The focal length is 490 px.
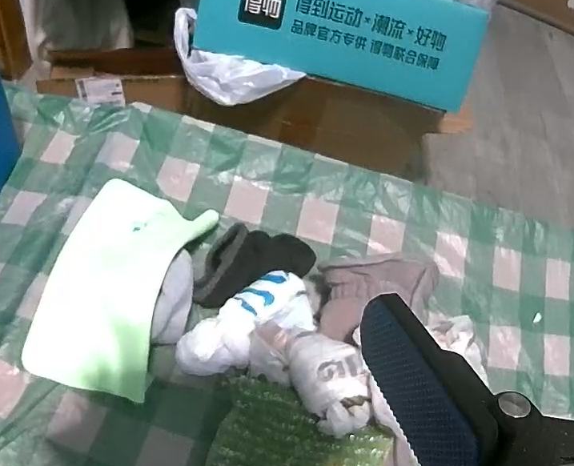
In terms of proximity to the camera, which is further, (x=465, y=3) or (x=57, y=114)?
(x=465, y=3)

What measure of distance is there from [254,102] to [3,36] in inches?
22.05

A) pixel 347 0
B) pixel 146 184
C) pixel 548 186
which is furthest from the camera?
pixel 548 186

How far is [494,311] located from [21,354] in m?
0.36

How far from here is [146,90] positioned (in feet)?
2.46

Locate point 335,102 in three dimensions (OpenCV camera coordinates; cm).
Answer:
(6.6, -16.3, 61.4)

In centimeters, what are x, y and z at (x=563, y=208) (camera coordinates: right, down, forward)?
(64.2, -2.9, 100.3)

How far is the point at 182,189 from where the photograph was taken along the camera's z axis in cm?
38.4

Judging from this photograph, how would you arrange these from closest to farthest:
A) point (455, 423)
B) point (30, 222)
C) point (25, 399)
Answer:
point (455, 423), point (25, 399), point (30, 222)

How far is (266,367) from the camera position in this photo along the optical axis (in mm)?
283

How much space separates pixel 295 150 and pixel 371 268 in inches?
5.38

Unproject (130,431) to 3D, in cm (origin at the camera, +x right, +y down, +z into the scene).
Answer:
(-9.2, 13.0, 28.8)

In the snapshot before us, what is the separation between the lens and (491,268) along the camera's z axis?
40.7 cm

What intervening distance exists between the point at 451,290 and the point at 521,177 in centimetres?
76.1

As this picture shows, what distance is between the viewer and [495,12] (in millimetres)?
1444

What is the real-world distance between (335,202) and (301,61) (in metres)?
0.23

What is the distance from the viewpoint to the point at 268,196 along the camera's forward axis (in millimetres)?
399

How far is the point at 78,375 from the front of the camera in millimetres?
283

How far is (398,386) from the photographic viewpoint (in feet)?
0.32

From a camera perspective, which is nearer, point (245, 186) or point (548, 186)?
point (245, 186)

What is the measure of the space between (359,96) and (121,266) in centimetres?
40.3

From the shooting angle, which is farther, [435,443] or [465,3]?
[465,3]

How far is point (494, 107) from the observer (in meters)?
1.14
